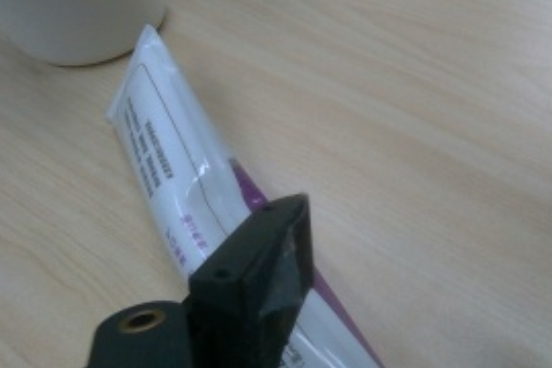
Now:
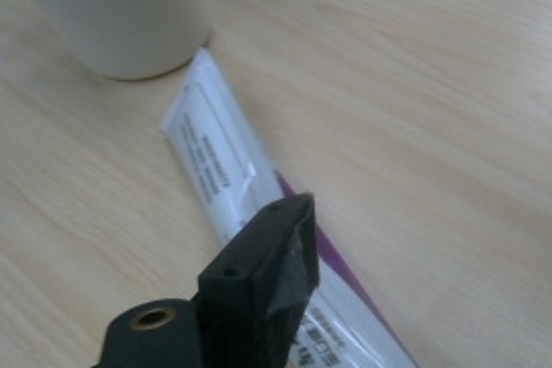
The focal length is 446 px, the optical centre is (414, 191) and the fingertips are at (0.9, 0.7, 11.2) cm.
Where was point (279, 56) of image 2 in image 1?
[241, 35]
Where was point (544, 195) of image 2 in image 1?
[536, 177]
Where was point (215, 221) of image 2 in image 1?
[157, 217]
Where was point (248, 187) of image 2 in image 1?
[199, 178]
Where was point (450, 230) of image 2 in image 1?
[432, 219]
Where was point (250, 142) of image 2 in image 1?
[202, 127]
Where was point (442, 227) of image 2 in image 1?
[422, 217]
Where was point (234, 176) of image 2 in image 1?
[179, 166]
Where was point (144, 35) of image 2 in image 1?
[85, 15]
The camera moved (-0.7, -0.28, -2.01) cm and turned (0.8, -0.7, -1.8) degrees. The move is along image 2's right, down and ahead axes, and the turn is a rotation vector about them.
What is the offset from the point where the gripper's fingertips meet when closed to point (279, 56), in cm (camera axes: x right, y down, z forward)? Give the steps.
Same point in image 1: (241, 35)
Lens distortion: small
With the camera's turn undone = (241, 35) rotated by (-0.8, 0.7, 1.8) degrees = (253, 37)
Shift in x = 253 - 279 = -26 px
Pixels from centre = 253 - 414 = -161 px
Depth = (focal length * move right - pixels from centre * move ahead) / shift = (446 * (-0.7) - (-161) * (-2.01)) / (-26) = (-312.2 - 323.61) / (-26) = -635.81 / (-26) = 24.5 cm
Right of the camera = (x - centre x) * depth / focal length = (279 - 414) * 24.5 / 446 = -7.4 cm
Down from the camera = (y - centre y) * depth / focal length = (56 - 191) * 24.5 / 446 = -7.4 cm
From the fingertips = (right, down, depth) - fingertips = (-7.4, -7.4, 24.5) - (0.9, 0.7, 11.2) = (-8.3, -8.1, 13.3) cm
Would the fingertips close on that exact spot? no
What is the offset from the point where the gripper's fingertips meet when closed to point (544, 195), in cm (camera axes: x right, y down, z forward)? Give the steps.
Same point in image 1: (536, 177)
Lens distortion: small
With the camera's turn undone = (536, 177) rotated by (-0.8, 0.7, 1.8) degrees = (542, 187)
Shift in y = 187 - 195 = -8 px, too small to triangulate
Depth by eye ~ 19.2 cm
Right of the camera = (x - centre x) * depth / focal length = (544 - 414) * 19.2 / 446 = 5.6 cm
Down from the camera = (y - centre y) * depth / focal length = (195 - 191) * 19.2 / 446 = 0.2 cm
From the fingertips = (right, down, depth) - fingertips = (5.6, 0.2, 19.2) - (0.9, 0.7, 11.2) = (4.7, -0.5, 8.0) cm
Would the fingertips close on that exact spot? no
